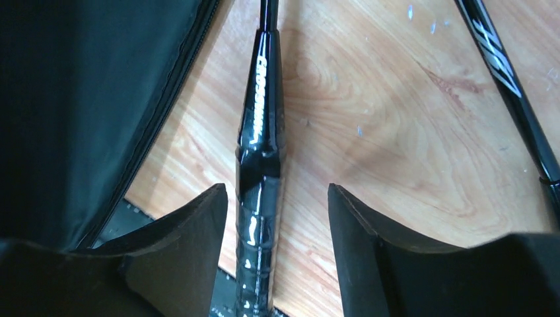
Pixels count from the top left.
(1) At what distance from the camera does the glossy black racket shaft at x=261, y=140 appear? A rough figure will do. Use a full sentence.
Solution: The camera sees the glossy black racket shaft at x=261, y=140 at a depth of 5 inches.
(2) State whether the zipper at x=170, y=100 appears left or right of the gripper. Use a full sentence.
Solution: To line up with the zipper at x=170, y=100, the gripper must shift left.
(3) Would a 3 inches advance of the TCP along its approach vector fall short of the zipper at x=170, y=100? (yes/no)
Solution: No.
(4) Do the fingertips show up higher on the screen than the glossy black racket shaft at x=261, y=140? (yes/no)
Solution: No.
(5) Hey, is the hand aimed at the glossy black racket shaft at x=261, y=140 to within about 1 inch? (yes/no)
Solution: No.
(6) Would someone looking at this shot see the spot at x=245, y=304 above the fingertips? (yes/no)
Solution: No.
